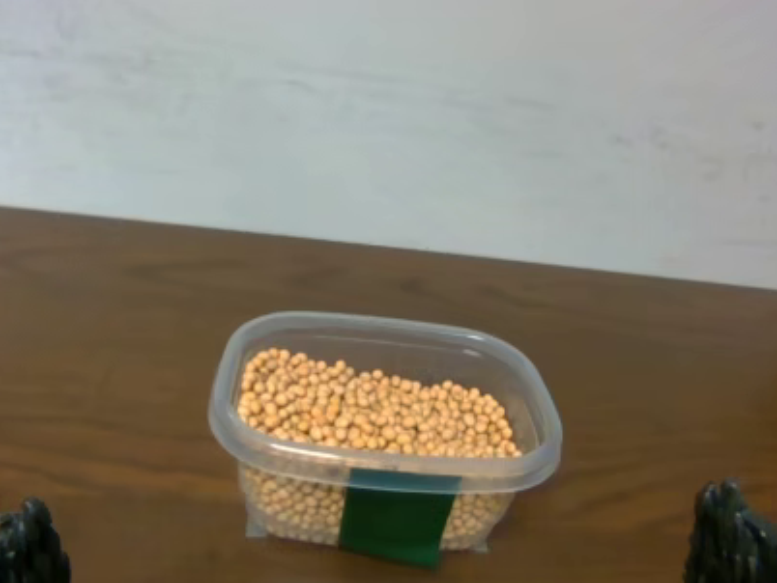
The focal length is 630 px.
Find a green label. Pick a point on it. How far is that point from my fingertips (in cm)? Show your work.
Where the fingertips would meet: at (361, 572), depth: about 9.5 cm
Green label: at (393, 526), depth: about 27.6 cm
Forward = object depth - fingertip depth = 27.6 - 9.5 = 18.1 cm
Right of the fingertips: about 1.4 cm
Down from the fingertips: about 4.6 cm
Distance = sqrt(forward^2 + right^2 + down^2) = sqrt(18.1^2 + 1.4^2 + 4.6^2) = 18.7 cm
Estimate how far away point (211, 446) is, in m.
0.347
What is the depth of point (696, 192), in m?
0.600
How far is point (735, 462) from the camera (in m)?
0.396
